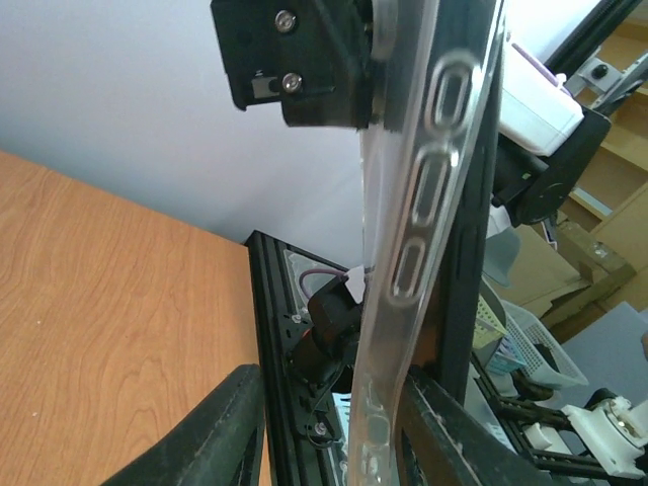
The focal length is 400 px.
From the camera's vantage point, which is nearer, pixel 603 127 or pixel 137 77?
pixel 603 127

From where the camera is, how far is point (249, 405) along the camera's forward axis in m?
0.08

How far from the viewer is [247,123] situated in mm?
640

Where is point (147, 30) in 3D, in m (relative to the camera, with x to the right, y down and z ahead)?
(-0.236, -0.290, 0.533)

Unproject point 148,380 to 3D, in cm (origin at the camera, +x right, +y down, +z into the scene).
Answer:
(-18.0, 14.2, 41.1)

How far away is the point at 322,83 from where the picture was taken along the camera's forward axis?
0.15 meters

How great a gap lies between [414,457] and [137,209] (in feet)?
2.04

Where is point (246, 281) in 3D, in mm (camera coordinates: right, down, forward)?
(-120, 61, 641)

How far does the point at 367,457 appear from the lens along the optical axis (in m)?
0.10

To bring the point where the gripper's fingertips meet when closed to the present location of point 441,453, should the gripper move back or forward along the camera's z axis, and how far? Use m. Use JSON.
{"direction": "back", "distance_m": 0.034}

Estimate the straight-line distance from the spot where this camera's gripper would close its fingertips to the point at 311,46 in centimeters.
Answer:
11.6

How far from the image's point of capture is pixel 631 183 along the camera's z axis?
10.488ft

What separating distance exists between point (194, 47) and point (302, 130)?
0.20m

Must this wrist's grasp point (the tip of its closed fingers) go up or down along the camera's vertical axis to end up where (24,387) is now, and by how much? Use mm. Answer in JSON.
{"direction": "down", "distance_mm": 89}

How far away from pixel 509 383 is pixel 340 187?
907 millimetres

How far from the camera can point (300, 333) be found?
1.965 ft

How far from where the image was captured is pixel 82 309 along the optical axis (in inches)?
16.84

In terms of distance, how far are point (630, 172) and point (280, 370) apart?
12.571 feet

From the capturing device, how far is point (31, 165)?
547 mm

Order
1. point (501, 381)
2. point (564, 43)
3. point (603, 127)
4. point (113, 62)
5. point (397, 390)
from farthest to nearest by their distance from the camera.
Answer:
point (501, 381) → point (564, 43) → point (113, 62) → point (603, 127) → point (397, 390)

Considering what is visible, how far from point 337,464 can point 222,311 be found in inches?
9.71

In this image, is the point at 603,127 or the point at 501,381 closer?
the point at 603,127

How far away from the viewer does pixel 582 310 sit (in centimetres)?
307.4

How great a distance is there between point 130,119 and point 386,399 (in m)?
0.63

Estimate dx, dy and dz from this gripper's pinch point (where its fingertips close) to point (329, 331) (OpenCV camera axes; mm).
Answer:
(9, 68, 374)

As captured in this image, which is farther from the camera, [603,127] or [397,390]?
[603,127]

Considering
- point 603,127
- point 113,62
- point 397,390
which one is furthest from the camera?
point 113,62
